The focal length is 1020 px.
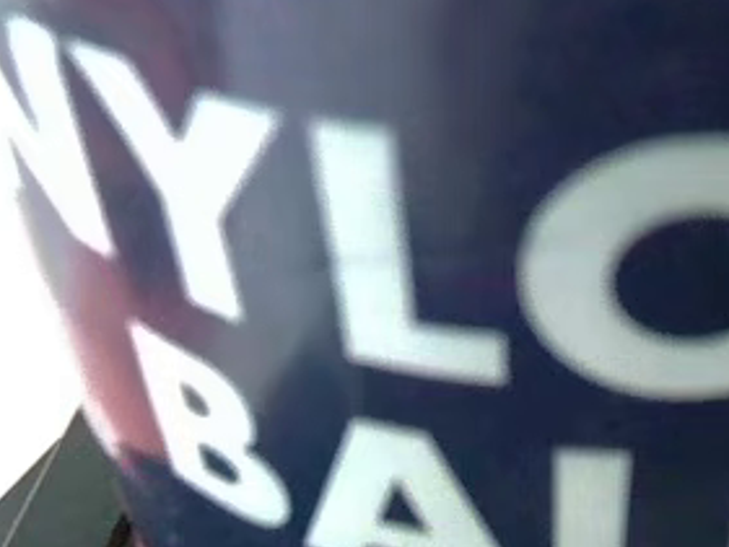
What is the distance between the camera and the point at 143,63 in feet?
0.140

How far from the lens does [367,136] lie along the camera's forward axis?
4.0cm

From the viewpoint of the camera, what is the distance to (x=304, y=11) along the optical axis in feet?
0.124

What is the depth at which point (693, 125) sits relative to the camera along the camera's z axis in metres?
0.036

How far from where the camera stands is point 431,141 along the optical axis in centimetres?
3.9

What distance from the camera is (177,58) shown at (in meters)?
0.042
